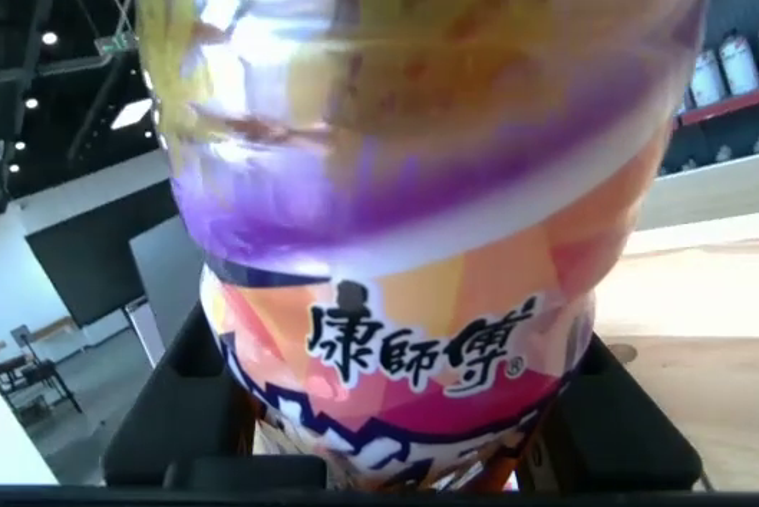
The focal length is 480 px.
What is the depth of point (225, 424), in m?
0.076
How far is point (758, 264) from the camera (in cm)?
44.2
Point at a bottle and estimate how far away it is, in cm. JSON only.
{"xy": [736, 58], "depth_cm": 140.4}
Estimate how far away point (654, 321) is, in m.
0.534
